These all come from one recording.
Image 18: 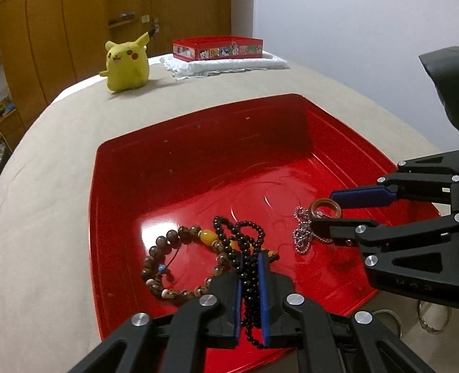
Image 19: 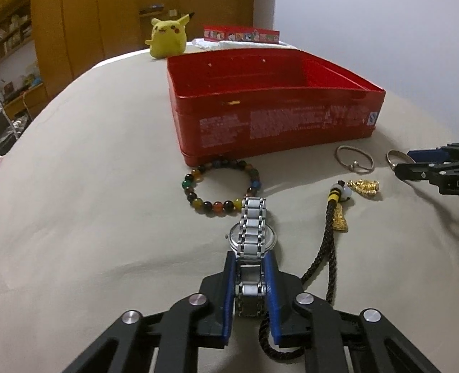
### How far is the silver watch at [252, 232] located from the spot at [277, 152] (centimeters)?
11.0

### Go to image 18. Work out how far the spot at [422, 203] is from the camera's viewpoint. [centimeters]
13.3

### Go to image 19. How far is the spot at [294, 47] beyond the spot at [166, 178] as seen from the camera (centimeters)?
51.2

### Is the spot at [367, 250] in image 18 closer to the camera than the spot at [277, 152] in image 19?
yes

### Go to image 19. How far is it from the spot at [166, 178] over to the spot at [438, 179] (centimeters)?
24.8

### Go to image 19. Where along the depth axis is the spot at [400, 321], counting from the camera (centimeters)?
8.8

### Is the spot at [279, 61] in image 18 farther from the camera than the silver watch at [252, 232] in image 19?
yes

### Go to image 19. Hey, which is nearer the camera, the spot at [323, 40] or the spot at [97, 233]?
spot at [97, 233]

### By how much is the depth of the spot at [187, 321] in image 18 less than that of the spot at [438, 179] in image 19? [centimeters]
6.6

